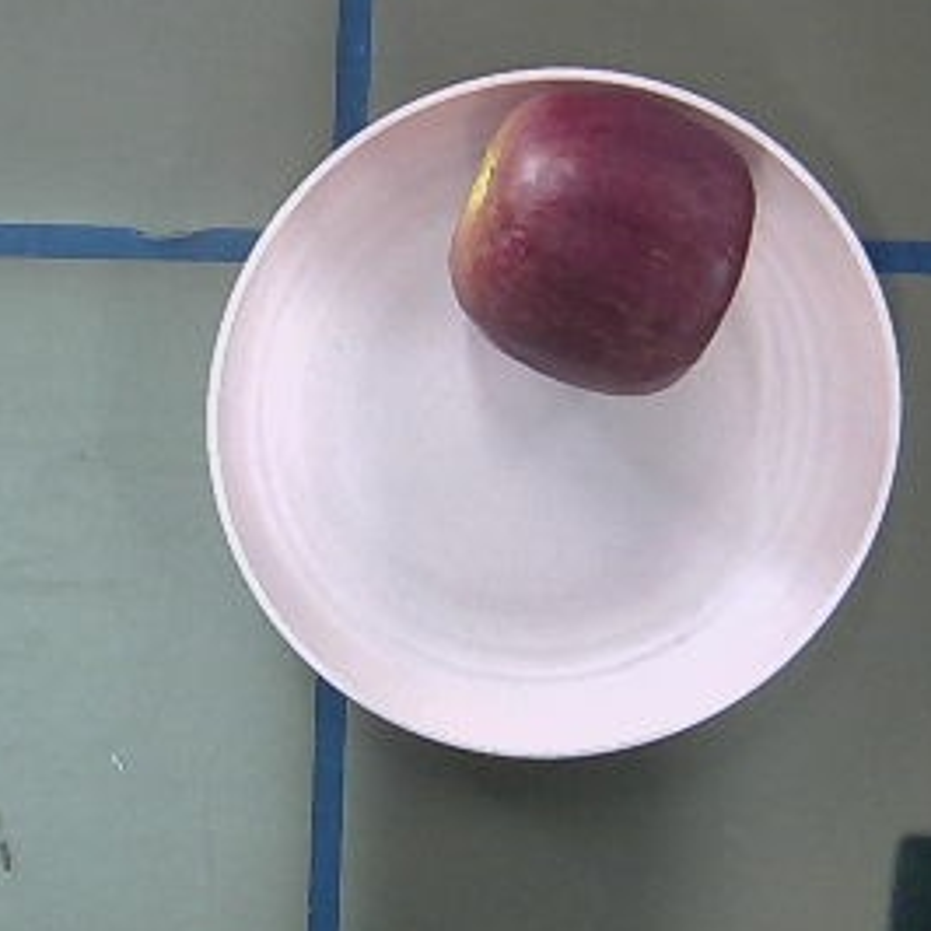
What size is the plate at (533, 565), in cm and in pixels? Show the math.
Physical span ≈ 19.6 cm
Edges: (307, 660), (799, 168)
Span in pixels = √((799 − 307)² + (660 − 168)²) = 696 px
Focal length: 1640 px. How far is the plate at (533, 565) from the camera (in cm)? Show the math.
Depth = focal length × physical span / span in pixels = 1640 × 19.6 / 696 = 46.2 cm
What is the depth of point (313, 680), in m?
0.510
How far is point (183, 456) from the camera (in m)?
0.499
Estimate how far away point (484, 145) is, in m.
0.462
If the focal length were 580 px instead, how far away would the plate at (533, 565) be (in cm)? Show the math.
Depth = focal length × physical span / span in pixels = 580 × 19.6 / 696 = 16.3 cm
